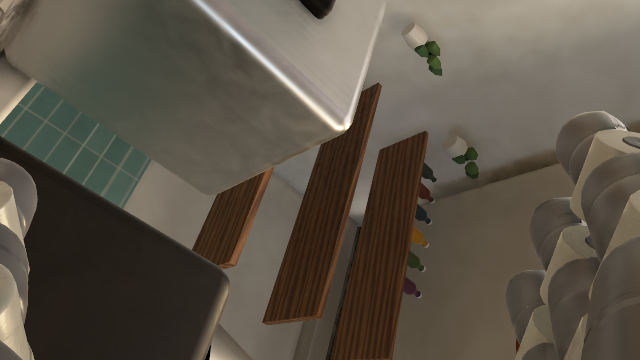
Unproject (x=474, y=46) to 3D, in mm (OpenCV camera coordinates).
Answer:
(961, -830, 3008)

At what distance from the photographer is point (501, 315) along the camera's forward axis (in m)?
2.982

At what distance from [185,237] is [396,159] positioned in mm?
1759

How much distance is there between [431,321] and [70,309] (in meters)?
3.165

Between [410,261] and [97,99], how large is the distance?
2.595 metres

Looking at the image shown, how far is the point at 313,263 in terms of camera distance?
2.635 meters

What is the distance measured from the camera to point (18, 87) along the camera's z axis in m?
0.844

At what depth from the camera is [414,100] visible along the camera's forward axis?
11.434ft

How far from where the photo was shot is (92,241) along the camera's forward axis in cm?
48.9

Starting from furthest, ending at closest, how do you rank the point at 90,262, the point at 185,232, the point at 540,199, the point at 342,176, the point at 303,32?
the point at 185,232 > the point at 540,199 > the point at 342,176 > the point at 303,32 > the point at 90,262

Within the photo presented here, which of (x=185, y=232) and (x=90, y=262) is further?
(x=185, y=232)

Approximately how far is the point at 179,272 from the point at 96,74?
1.415 ft

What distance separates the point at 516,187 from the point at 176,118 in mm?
3123

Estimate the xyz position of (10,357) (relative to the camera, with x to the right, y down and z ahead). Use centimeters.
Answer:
(-5.4, 3.1, 8.4)

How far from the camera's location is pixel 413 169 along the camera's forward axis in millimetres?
3414

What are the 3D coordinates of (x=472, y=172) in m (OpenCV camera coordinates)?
(1.119, -0.055, 3.547)

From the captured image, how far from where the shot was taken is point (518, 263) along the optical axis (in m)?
3.107

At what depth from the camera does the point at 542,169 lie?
3.407 meters

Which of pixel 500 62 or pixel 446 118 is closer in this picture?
pixel 500 62

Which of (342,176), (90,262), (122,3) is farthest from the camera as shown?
(342,176)

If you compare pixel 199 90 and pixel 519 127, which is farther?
pixel 519 127

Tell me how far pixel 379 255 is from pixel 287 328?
153.3 centimetres

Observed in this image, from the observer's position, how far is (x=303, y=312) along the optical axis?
8.034 feet
